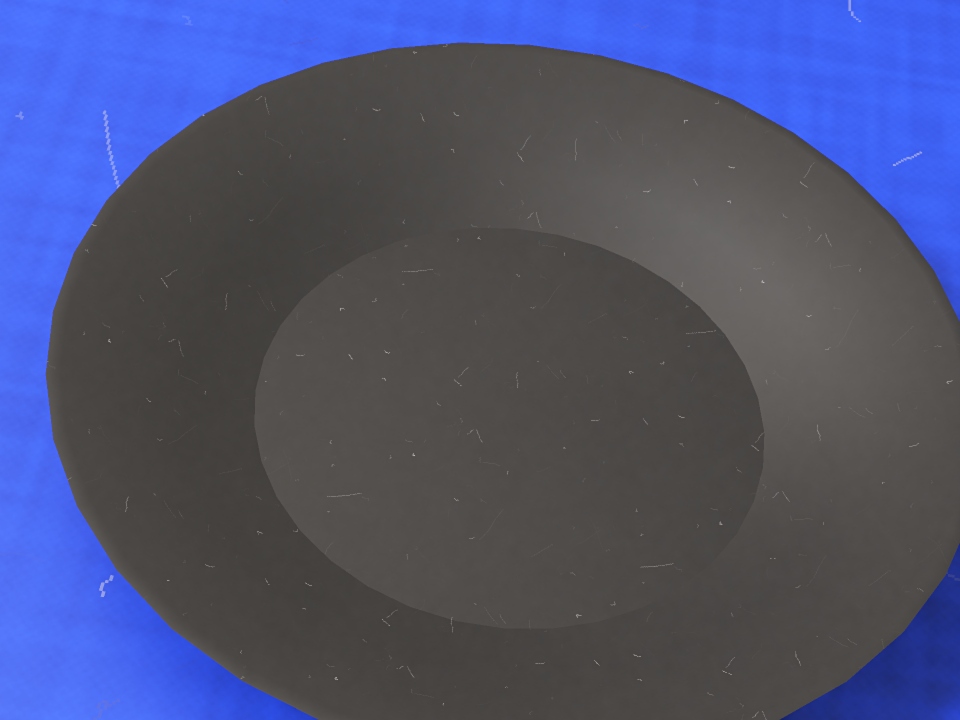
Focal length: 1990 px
1. Tell me if the plate @ x=510, y=395 is nearer to the camera than 900 mm. Write 1 for yes and 0 for no.
1
2. How far is the plate @ x=510, y=395 from pixel x=891, y=406 (mm)?
83
3. For this image, determine the depth of pixel x=891, y=406. Measure in mm.
431
4. Let me know the depth of pixel x=951, y=4. Measure in mm.
549
5. Checking: how far is pixel x=898, y=375 from my camera right now (mm)?
435
6. How far back from the lens is pixel x=565, y=719 (mm)?
371
